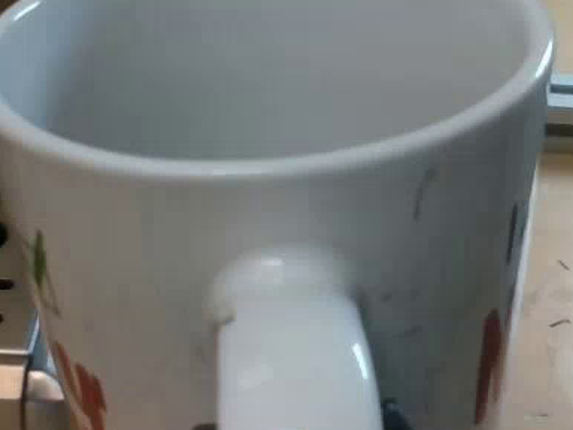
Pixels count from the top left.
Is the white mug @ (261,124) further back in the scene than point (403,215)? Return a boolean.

True

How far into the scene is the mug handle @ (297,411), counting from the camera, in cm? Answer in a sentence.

In this image, the depth of the mug handle @ (297,411) is roughly 8.6 cm.

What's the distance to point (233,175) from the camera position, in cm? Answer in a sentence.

The depth of point (233,175) is 9.7 cm.

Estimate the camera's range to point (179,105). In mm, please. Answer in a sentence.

The estimated depth of point (179,105) from the camera is 168 mm.

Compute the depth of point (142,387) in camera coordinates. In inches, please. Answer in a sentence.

In this image, the depth of point (142,387) is roughly 4.7 in.

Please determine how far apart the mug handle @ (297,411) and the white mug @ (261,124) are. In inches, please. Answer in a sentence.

The distance of the mug handle @ (297,411) from the white mug @ (261,124) is about 3.7 in.

